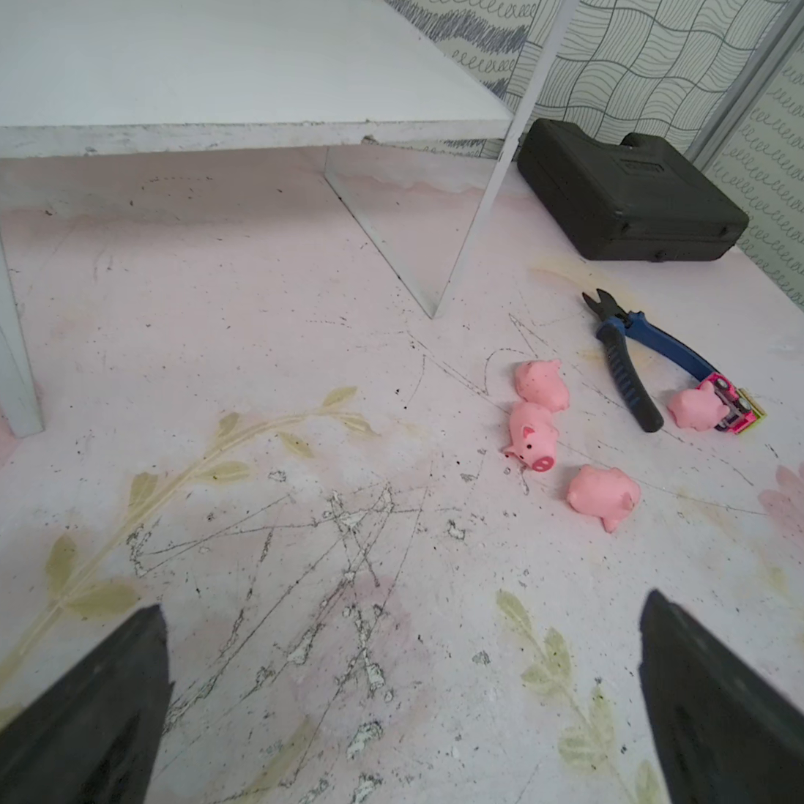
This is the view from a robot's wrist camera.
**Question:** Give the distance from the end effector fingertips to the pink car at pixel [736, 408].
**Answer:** 42.7 cm in a straight line.

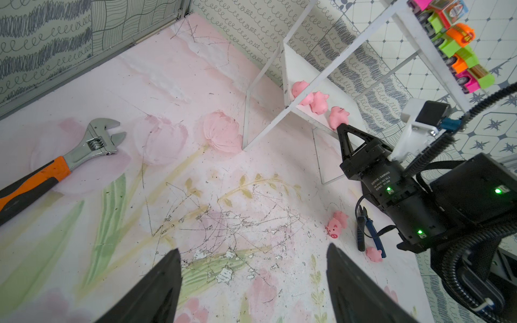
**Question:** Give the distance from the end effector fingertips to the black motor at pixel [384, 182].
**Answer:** 25.4 cm in a straight line.

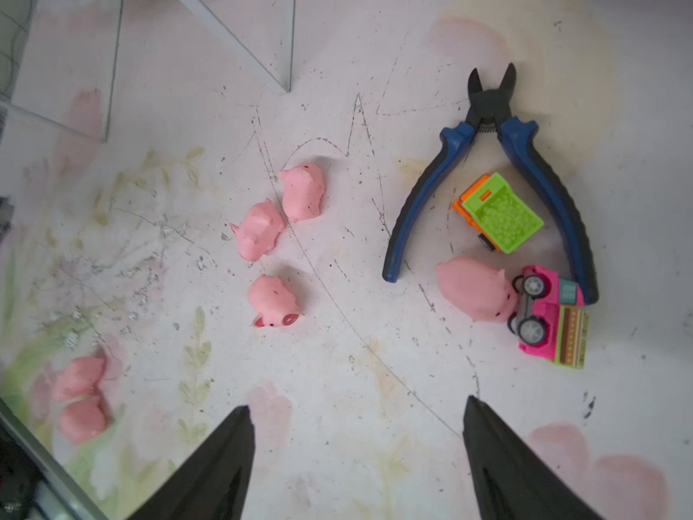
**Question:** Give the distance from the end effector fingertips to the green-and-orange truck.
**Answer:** 12.9 cm in a straight line.

